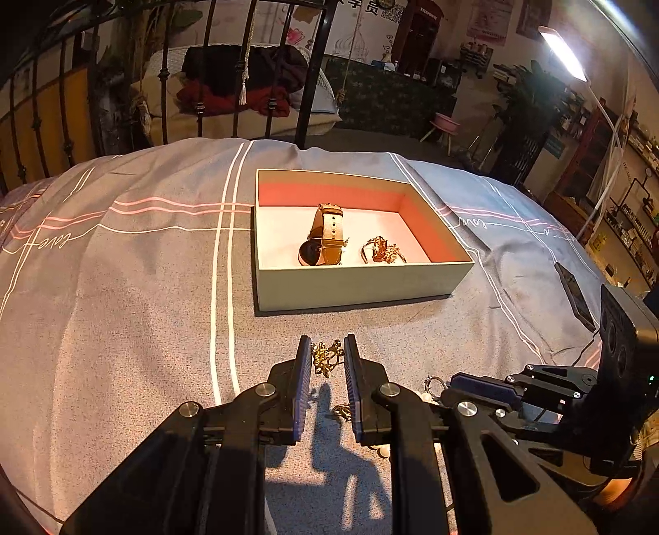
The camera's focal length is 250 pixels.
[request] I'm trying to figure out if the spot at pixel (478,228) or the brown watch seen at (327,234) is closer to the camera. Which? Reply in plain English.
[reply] The brown watch seen at (327,234) is the nearer one.
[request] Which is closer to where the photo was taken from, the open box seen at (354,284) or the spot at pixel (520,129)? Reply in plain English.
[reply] Looks like the open box seen at (354,284).
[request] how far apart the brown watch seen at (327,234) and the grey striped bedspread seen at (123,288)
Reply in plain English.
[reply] Just about 7 in.
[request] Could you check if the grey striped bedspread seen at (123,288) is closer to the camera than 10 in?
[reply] Yes
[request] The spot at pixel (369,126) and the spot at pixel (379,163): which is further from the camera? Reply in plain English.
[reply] It would be the spot at pixel (369,126).
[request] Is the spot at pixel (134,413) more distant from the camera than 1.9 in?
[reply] Yes
